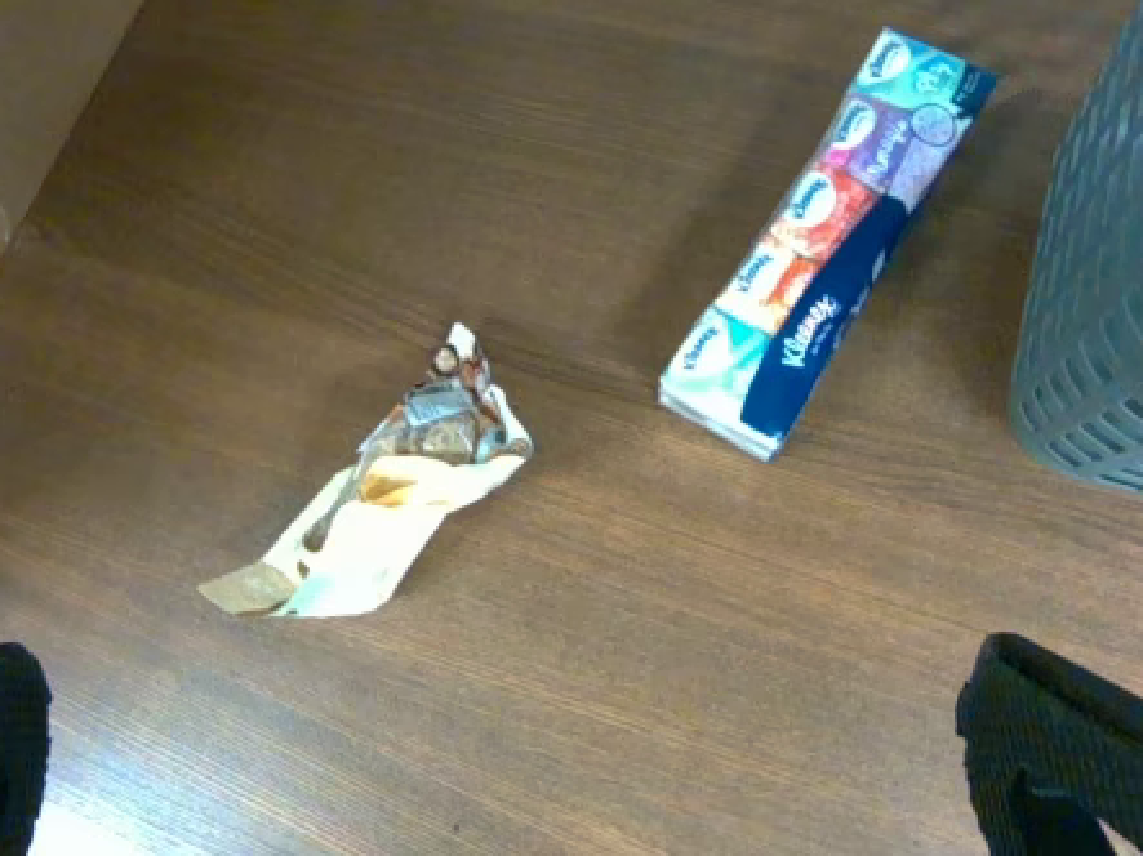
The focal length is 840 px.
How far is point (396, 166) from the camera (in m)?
0.594
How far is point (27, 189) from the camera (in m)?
0.623
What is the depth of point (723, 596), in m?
0.473
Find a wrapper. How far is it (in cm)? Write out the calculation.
Location: (447, 447)
Edges: (271, 616), (497, 386)
Span in pixels = √((497 − 271)² + (616 − 386)²) = 322 px
Physical span ≈ 17.2 cm
Depth = focal length × physical span / span in pixels = 840 × 17.2 / 322 = 44.9 cm
